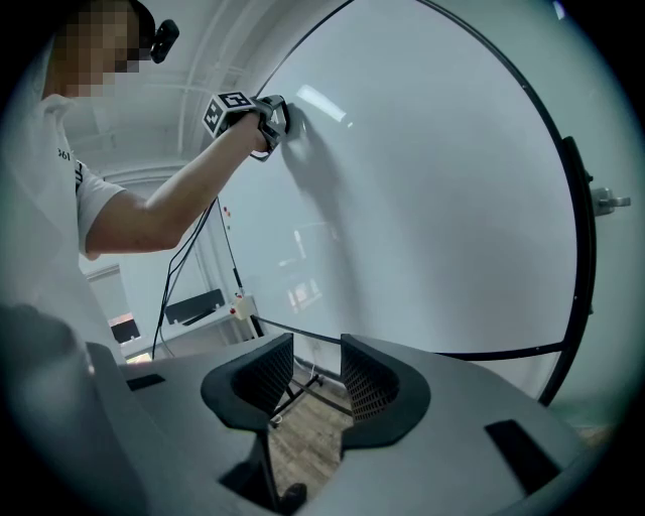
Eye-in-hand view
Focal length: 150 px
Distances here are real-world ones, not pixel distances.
The distance of the spot at (366, 297) from the spot at (275, 240) is about 330 millimetres.
The distance of the spot at (452, 301) from the spot at (323, 311) is about 312 millimetres.
The distance of the spot at (373, 223) from the spot at (363, 257) is about 71 millimetres.
The spot at (363, 257) appears at a camera distance of 300 millimetres.
Along the camera's viewing axis, the spot at (275, 240) is 483 millimetres out.
The front-to-back separation from the spot at (373, 223) back to the spot at (323, 311) is 145 millimetres.
The depth of the spot at (452, 301) is 205 millimetres.
